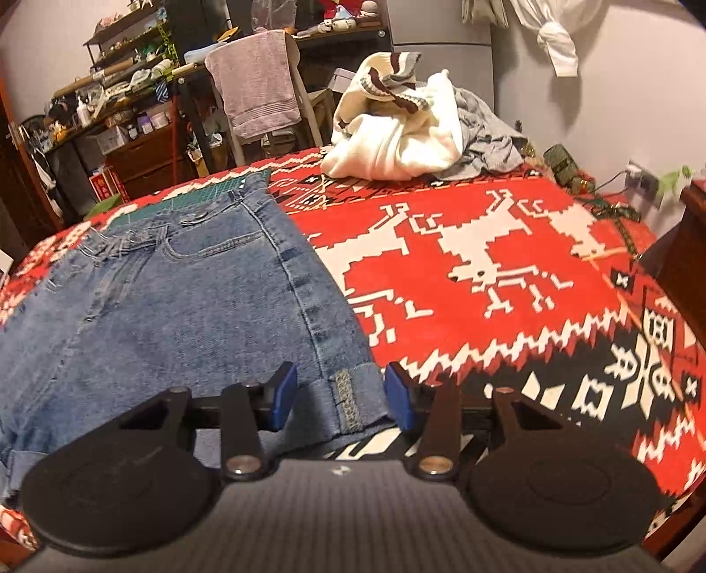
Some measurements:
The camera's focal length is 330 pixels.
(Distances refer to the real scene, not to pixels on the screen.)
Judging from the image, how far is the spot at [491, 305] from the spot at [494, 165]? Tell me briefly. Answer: Around 20.5 cm.
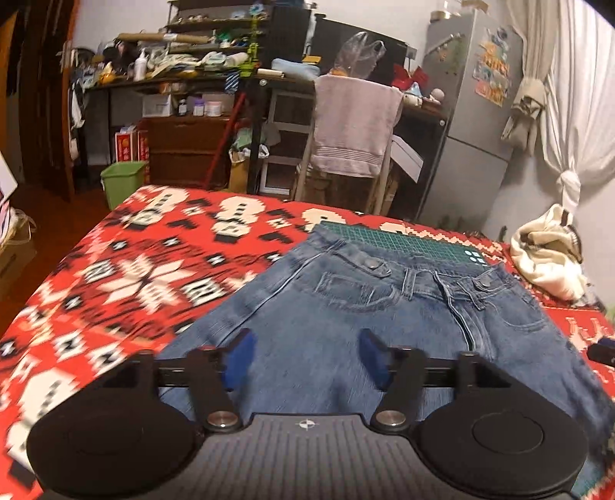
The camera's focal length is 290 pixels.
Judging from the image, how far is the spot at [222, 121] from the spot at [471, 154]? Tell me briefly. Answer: Around 138.3 cm.
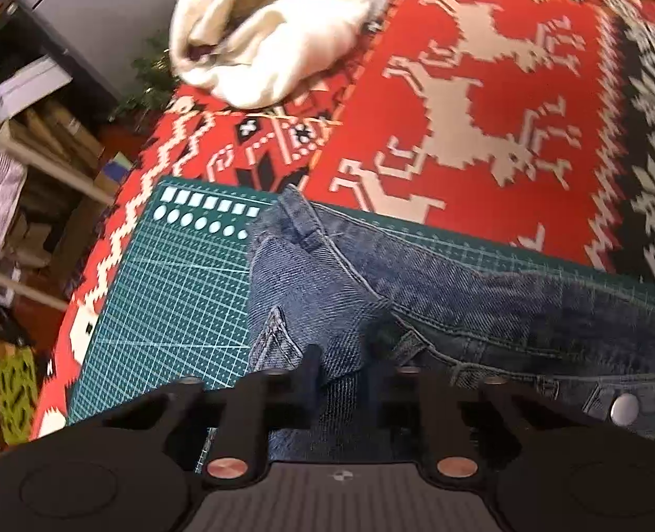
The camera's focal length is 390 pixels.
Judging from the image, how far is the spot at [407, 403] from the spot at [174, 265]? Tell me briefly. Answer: Around 25.1 cm.
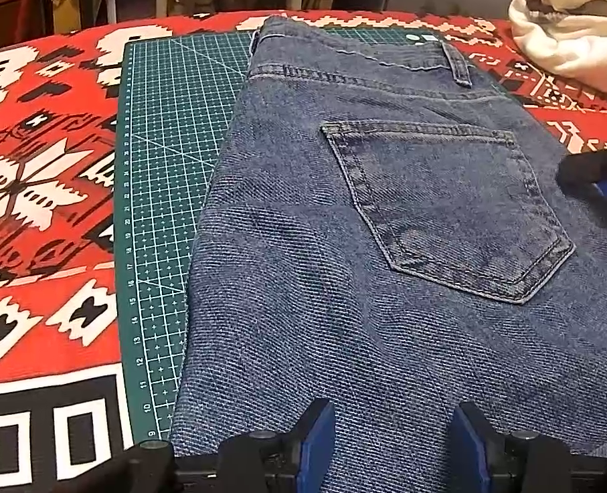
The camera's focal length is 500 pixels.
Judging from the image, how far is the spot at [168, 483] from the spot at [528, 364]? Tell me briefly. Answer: Around 14.6 cm.
